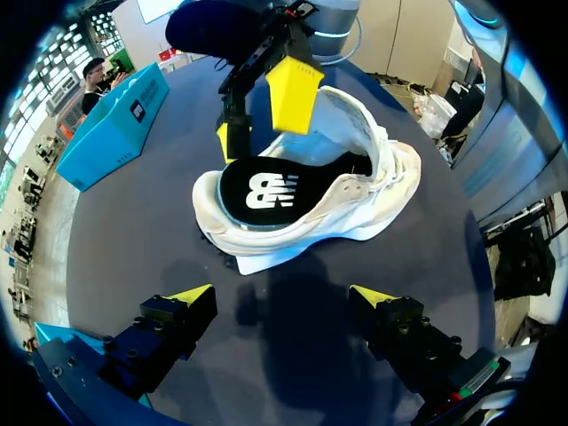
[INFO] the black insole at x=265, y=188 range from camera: 15.1 cm
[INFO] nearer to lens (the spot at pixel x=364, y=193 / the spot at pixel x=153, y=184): The spot at pixel x=364, y=193
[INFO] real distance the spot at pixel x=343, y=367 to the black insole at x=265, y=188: 21.8 cm
